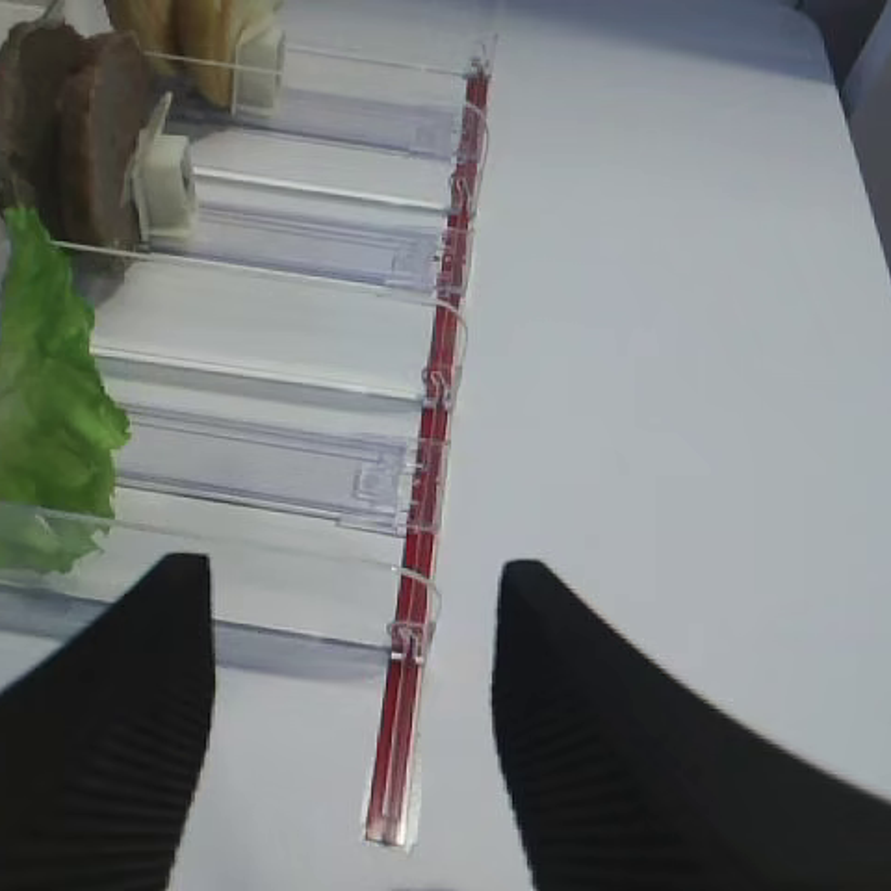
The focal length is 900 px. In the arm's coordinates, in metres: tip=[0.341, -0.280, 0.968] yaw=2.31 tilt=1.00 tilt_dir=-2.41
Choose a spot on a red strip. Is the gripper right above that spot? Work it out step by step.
Red strip: at (405, 672)
Going straight down, the gripper lands at: (354, 853)
Error right in the picture ≈ 0.017 m
Error up in the picture ≈ 0.054 m
Picture right, in the arm's axes = (cos(yaw), sin(yaw)) = (cos(2.31), sin(2.31)) = (-0.674, 0.739)
Picture up, in the arm's axes = (-sin(yaw), cos(yaw)) = (-0.739, -0.674)
Move = error right * picture right + error up * picture up = 0.017 * (-0.674, 0.739) + 0.054 * (-0.739, -0.674) = (-0.051, -0.024) m
Target = tip + move = (0.341, -0.280) + (-0.051, -0.024) = (0.290, -0.304) m
Distance to move = sqrt((-0.051)^2 + (-0.024)^2) = 0.056 m
Lined up (within 0.02 m)? 0.056 >= 0.02, so no
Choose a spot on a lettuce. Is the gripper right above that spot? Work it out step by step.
Lettuce: at (54, 431)
Going straight down, the gripper lands at: (354, 853)
Error right in the picture ≈ -0.089 m
Error up in the picture ≈ 0.101 m
Picture right, in the arm's axes = (cos(yaw), sin(yaw)) = (cos(2.31), sin(2.31)) = (-0.674, 0.739)
Picture up, in the arm's axes = (-sin(yaw), cos(yaw)) = (-0.739, -0.674)
Move = error right * picture right + error up * picture up = -0.089 * (-0.674, 0.739) + 0.101 * (-0.739, -0.674) = (-0.015, -0.134) m
Target = tip + move = (0.341, -0.280) + (-0.015, -0.134) = (0.326, -0.414) m
Distance to move = sqrt((-0.015)^2 + (-0.134)^2) = 0.135 m
Lined up (within 0.02 m)? 0.135 >= 0.02, so no
